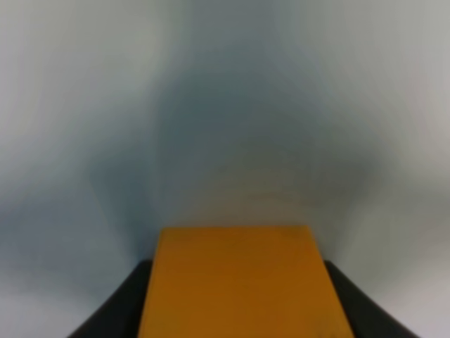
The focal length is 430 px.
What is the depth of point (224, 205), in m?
0.111
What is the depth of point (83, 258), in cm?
11.9
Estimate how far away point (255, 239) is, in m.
0.110
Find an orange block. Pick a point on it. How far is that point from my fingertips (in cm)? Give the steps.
Where the fingertips would meet: at (240, 275), depth ~ 12.4 cm
Orange block: at (242, 282), depth ~ 9.4 cm
Ahead = object depth - fingertip depth = 9.4 - 12.4 = -3.0 cm
Right of the fingertips ~ 0.0 cm
Down from the fingertips ~ -0.6 cm
Straight-line distance = sqrt(ahead**2 + right**2 + down**2) = sqrt((-3.0)**2 + 0.0**2 + (-0.6)**2) = 3.1 cm
